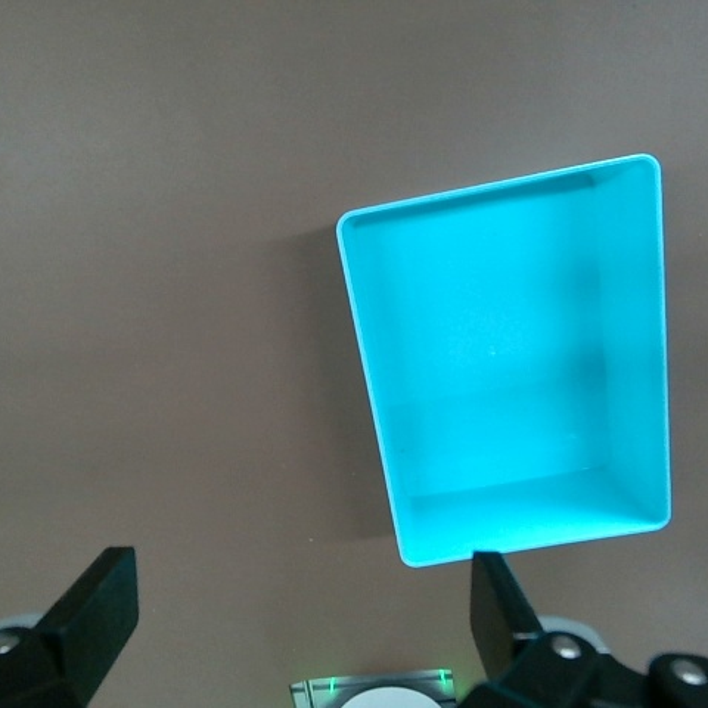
Q1. Please estimate the fingertips' distance from the bin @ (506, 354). Report lengths in cm. Leave out the unit.
A1. 43.3

